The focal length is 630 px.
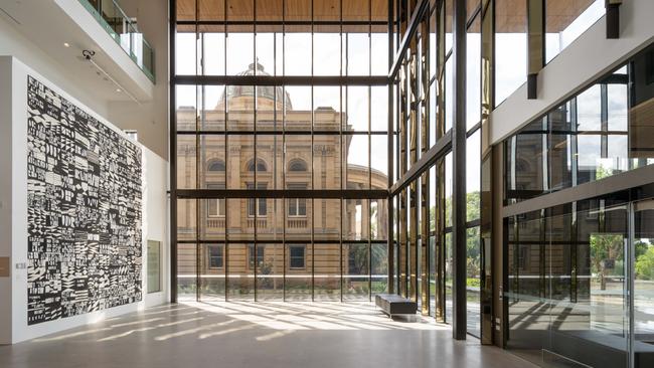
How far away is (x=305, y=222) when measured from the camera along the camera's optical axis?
21.4 metres

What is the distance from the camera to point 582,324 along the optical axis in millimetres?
7137

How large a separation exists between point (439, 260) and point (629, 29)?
8.33 m

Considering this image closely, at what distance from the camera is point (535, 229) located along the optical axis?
8.80m

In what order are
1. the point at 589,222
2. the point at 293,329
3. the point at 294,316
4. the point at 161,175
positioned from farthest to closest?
the point at 161,175, the point at 294,316, the point at 293,329, the point at 589,222

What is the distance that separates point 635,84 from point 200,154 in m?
16.9

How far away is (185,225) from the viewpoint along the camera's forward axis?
21266 millimetres

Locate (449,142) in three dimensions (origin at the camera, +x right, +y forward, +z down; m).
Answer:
(2.35, 12.13, -0.80)

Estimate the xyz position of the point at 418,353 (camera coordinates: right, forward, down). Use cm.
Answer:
(142, 988, 265)

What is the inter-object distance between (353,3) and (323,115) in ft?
13.3

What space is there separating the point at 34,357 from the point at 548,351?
7361 mm

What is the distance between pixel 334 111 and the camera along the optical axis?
2188 cm

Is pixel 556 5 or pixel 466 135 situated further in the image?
pixel 466 135

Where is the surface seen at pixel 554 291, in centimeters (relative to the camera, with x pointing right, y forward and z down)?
(286, 793, 135)

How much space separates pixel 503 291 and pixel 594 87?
3.97 m

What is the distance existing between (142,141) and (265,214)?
4.75 metres

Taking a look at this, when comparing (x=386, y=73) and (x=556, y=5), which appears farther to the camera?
(x=386, y=73)

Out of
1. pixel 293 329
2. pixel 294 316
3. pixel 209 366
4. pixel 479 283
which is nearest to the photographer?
pixel 209 366

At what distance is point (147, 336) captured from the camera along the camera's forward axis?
12.1 meters

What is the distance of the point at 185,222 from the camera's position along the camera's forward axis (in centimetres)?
2127

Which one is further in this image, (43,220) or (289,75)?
(289,75)

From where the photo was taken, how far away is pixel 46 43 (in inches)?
603

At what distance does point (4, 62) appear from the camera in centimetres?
1108
